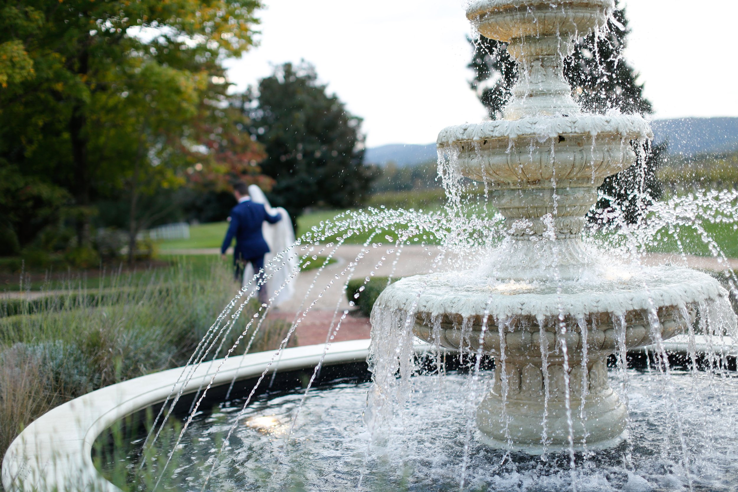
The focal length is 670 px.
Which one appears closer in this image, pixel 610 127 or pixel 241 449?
pixel 610 127

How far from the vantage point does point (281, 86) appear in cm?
3959

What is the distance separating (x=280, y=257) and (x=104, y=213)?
20.9 m

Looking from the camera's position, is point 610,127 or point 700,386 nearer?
point 610,127

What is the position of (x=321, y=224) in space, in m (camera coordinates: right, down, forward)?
(-0.42, -0.19, 5.93)

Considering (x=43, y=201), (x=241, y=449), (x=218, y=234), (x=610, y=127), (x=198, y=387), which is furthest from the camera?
(x=218, y=234)

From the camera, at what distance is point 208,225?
48750mm

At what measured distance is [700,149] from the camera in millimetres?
10992

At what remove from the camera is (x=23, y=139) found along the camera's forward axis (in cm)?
1856

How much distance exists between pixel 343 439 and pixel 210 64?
15.8 m

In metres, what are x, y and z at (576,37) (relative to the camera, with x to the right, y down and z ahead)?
(1.45, -1.45, 4.70)

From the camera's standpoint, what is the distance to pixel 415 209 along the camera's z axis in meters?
27.1

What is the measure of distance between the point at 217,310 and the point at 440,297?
4181mm

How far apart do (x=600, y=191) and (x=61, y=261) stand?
16165 millimetres

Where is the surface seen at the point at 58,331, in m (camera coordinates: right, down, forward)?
(-2.88, 0.80, 6.24)

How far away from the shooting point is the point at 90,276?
17.1 metres

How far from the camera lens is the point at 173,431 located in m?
5.03

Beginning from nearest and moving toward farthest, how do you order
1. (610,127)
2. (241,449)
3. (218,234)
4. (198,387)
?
(610,127) < (241,449) < (198,387) < (218,234)

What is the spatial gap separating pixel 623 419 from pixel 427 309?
166cm

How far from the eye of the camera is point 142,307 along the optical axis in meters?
7.20

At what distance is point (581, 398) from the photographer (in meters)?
4.43

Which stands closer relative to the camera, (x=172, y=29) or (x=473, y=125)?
(x=473, y=125)

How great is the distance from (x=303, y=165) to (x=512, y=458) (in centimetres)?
3195
